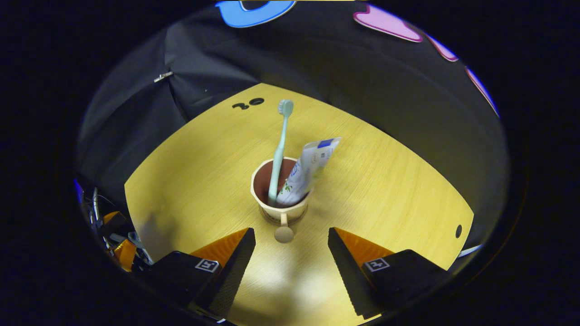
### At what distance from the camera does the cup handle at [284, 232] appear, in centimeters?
Approximately 13.9 centimeters

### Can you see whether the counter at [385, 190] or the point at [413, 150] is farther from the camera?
The point at [413, 150]

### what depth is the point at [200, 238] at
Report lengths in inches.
Approximately 9.0 inches

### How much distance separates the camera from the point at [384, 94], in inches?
Approximately 10.0 inches

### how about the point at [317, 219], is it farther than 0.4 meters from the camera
No

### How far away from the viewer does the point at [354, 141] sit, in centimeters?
Approximately 35.3 centimeters

